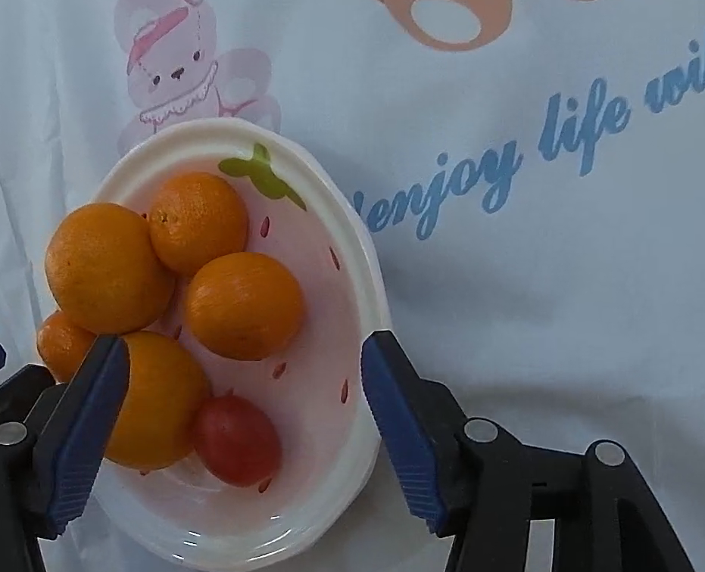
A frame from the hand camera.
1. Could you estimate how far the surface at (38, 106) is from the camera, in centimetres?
26.3 cm
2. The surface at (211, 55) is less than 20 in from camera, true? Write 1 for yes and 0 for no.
1
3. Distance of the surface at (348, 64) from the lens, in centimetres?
16.3 cm
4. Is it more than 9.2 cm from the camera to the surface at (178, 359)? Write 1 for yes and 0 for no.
1
